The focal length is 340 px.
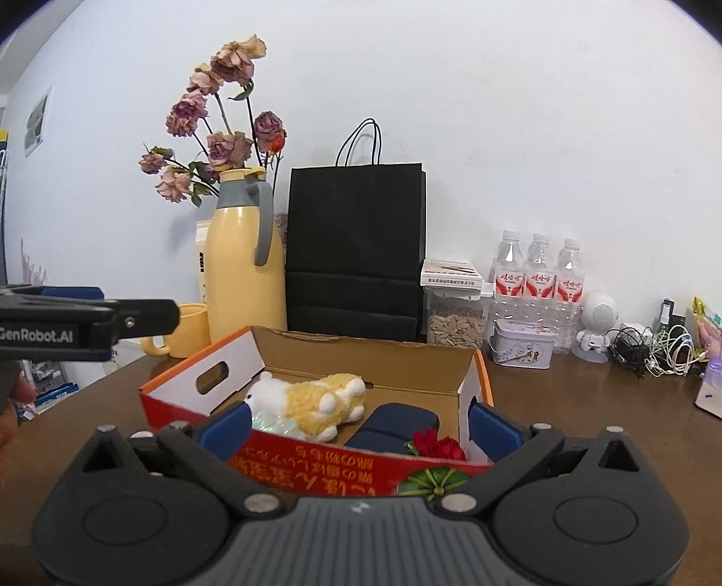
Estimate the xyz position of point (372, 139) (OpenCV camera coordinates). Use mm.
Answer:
(24, -378, 608)

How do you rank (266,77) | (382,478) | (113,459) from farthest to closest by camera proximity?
(266,77)
(382,478)
(113,459)

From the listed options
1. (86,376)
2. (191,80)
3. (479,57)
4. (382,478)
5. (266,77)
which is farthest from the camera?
(86,376)

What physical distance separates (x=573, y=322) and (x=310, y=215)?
21.31 inches

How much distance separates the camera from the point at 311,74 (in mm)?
594

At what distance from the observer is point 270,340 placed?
1.567ft

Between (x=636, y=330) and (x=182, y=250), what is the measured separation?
1.11m

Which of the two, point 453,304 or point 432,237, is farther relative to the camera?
point 432,237

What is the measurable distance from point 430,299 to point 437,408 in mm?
204

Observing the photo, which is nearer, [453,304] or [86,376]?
[453,304]

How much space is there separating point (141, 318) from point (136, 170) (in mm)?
1003

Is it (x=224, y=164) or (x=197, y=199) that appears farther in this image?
(x=197, y=199)

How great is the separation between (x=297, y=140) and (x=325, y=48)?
24.4cm

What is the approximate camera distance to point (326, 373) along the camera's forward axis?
0.47m

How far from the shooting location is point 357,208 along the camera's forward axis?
556mm

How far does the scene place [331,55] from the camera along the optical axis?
0.57 m

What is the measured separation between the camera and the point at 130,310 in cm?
13.6

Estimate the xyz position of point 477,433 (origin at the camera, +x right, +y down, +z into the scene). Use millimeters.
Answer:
(45, 42, 120)

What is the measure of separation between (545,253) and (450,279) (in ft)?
0.78

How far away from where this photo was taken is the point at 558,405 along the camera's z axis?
401 millimetres

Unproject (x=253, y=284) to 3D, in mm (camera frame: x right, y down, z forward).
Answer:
(-164, -64, 494)

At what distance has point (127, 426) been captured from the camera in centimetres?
32.7

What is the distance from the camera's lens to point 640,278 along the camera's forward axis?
52.6 centimetres
